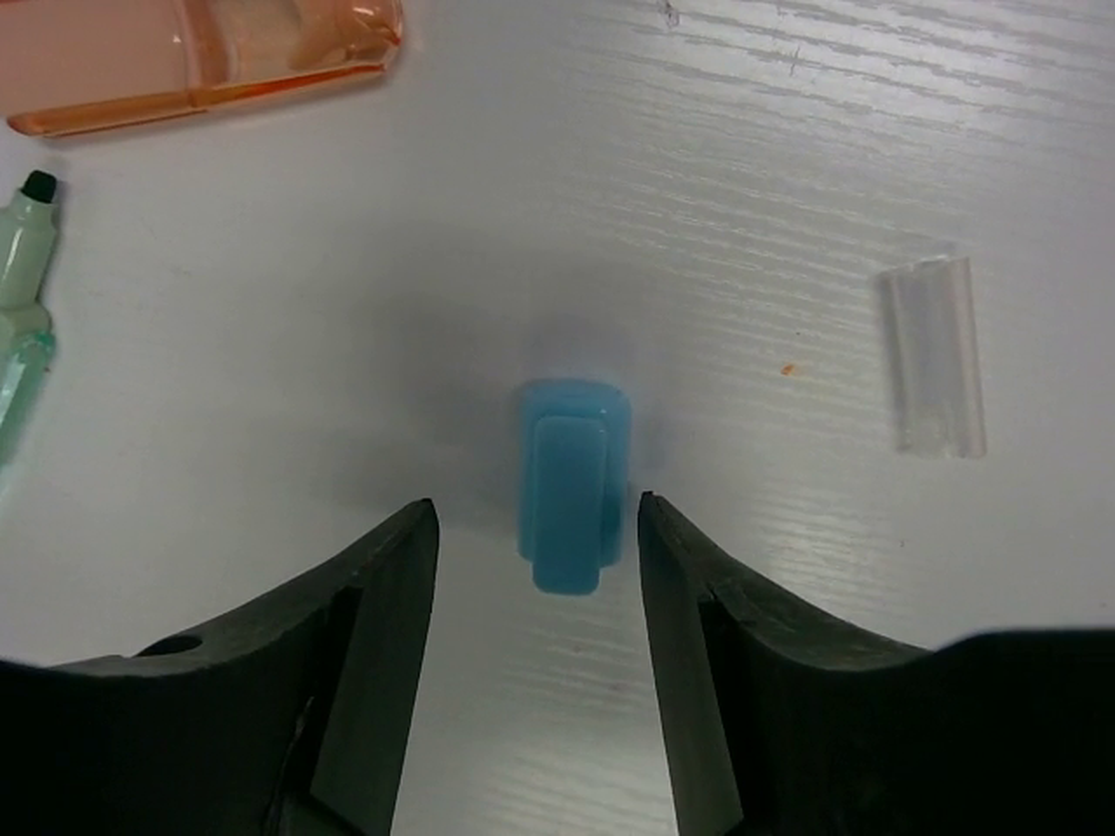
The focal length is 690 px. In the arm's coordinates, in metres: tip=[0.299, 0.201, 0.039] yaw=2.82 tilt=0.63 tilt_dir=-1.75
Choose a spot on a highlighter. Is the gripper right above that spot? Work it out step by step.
Highlighter: at (87, 65)
Where the gripper would land: (536, 512)
Gap right in the image ≈ -0.084 m
Gap up in the image ≈ 0.091 m
Image right, in the arm's axes = (cos(yaw), sin(yaw)) = (cos(2.82), sin(2.82)) = (-0.949, 0.316)
Image up, in the arm's axes = (-sin(yaw), cos(yaw)) = (-0.316, -0.949)
Move = gap right · image right + gap up · image up = -0.084 · (-0.949, 0.316) + 0.091 · (-0.316, -0.949) = (0.051, -0.113) m
New position = tip + move = (0.299, 0.201) + (0.051, -0.113) = (0.350, 0.088) m
Length of the move = √(0.051² + (-0.113)²) = 0.124 m
Lined up (within 0.02 m)? 0.124 ≥ 0.02, so no
